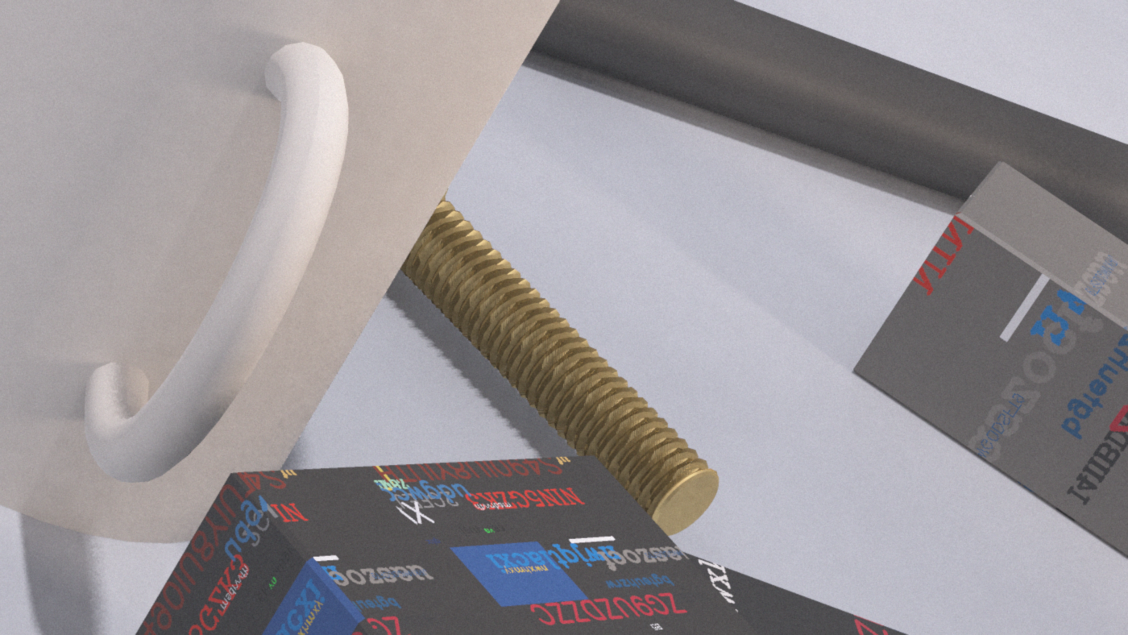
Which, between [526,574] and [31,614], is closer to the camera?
[526,574]

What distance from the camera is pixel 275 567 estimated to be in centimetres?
60.5

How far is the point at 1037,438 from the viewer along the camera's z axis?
898mm

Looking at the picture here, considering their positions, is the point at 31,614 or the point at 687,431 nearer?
the point at 31,614

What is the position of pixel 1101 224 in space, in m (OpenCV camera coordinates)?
(0.123, -0.021, 1.014)

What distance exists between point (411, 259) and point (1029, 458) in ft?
0.49

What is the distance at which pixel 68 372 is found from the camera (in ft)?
2.26

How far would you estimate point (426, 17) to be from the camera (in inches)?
26.28

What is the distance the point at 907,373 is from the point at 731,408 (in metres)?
0.05

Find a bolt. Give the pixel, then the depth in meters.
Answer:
[557, 370], 0.802 meters

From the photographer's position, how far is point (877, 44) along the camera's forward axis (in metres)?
1.07

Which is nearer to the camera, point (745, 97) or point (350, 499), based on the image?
point (350, 499)

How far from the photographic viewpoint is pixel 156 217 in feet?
2.22

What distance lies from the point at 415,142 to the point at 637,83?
281mm

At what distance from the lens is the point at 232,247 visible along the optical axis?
682 mm

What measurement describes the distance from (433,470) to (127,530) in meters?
0.09

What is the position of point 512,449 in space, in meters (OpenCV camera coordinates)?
(-0.009, 0.024, 0.804)

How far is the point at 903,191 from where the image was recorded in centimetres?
100.0
